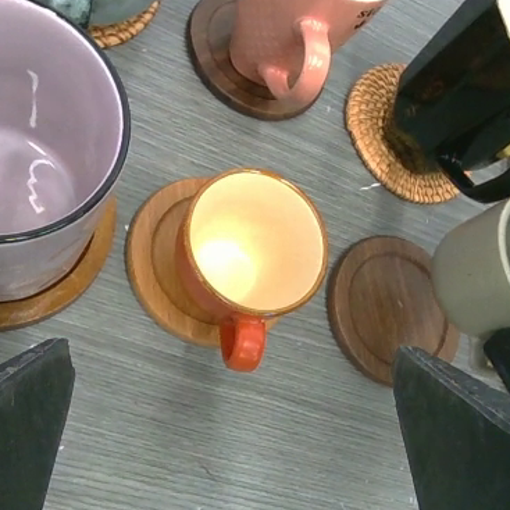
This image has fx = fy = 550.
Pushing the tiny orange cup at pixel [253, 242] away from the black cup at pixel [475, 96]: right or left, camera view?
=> left
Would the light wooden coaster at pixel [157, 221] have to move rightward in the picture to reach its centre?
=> yes
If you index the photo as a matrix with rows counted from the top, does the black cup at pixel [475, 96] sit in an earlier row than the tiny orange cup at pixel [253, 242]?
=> yes
